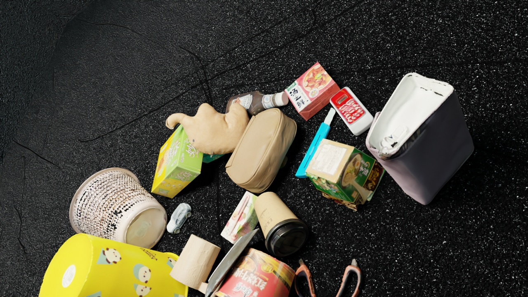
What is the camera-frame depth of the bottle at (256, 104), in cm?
105.7
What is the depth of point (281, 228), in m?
0.752
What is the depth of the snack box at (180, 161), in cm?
107.7
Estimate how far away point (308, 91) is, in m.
0.932
